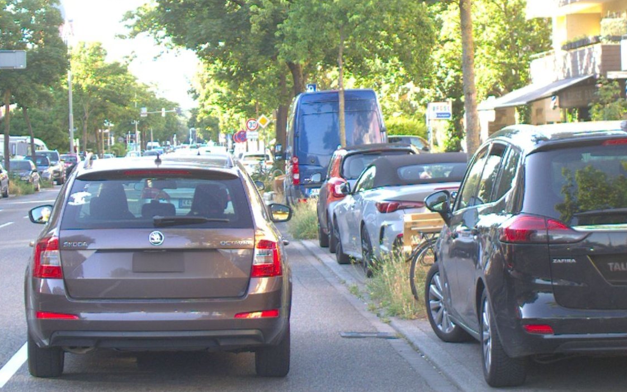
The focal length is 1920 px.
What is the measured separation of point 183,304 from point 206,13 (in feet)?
138

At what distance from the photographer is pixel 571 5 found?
6752 cm

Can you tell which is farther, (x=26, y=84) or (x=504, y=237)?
(x=26, y=84)

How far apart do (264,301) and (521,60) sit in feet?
212

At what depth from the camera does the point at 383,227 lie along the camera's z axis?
2211 cm

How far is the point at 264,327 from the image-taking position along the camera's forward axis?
11493 millimetres

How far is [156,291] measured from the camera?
1141 cm

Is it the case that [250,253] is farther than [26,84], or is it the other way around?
[26,84]

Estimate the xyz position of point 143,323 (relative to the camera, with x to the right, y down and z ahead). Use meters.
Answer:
(-1.01, 0.75, 11.36)

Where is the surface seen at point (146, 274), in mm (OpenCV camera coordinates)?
(-995, 467, 11392)

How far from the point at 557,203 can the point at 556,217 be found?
0.11m

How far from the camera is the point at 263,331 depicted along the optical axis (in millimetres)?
11506

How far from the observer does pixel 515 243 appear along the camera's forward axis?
11601mm

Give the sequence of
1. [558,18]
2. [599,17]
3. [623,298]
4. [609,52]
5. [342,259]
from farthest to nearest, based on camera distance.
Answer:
[558,18] → [599,17] → [609,52] → [342,259] → [623,298]

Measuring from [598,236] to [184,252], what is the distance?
2.42 meters

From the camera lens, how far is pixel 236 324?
37.6 ft

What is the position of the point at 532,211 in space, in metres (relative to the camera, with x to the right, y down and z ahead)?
(1.29, 0.09, 11.43)

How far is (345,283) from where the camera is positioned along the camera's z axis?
72.9ft

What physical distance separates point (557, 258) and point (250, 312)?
6.02 ft

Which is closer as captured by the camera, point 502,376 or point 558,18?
point 502,376

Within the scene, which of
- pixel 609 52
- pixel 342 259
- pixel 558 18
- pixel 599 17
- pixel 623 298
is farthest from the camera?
pixel 558 18

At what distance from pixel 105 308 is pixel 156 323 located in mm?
319

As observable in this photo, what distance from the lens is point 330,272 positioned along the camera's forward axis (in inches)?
953
